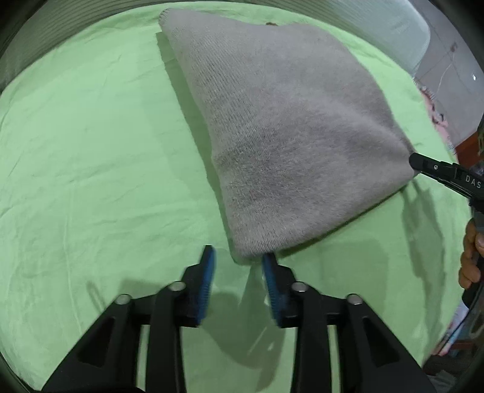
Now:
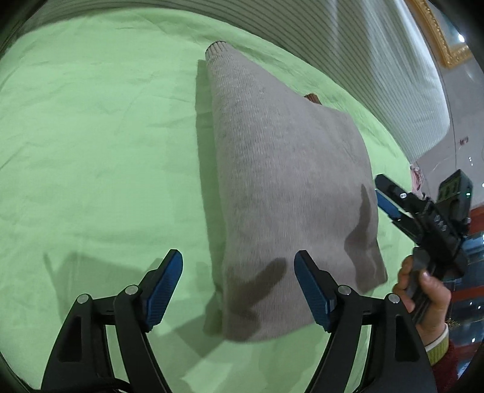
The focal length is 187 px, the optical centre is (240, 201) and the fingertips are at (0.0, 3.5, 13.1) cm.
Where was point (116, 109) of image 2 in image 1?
[96, 87]
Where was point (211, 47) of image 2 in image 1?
[161, 16]
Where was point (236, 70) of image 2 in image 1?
[189, 26]
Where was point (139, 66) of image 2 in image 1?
[108, 55]
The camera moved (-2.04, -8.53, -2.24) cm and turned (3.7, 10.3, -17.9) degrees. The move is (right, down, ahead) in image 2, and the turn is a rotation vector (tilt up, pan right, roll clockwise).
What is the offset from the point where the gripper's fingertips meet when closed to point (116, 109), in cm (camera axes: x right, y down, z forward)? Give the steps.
In image 1: (96, 87)
Lens distortion: too large to triangulate
Estimated depth ≈ 14.3 cm
Right of the camera ≈ -12.7 cm
Down from the camera ≈ -9.4 cm
From the fingertips = (right, down, depth) - fingertips = (-12.7, -9.4, 14.3) - (0.0, 3.5, 13.1) = (-12.7, -12.9, 1.2) cm
Would closing now pinch that exact spot? no
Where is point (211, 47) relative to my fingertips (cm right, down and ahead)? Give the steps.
In image 1: (161, 16)
Lens distortion: too large to triangulate
Estimated depth ≈ 17.7 cm
Right of the camera ≈ -3.7 cm
Down from the camera ≈ -19.9 cm
From the fingertips = (right, down, depth) - fingertips = (-3.7, -19.9, 17.7) - (0.0, 3.5, 13.1) = (-3.7, -23.4, 4.6) cm
Would closing now pinch that exact spot? no
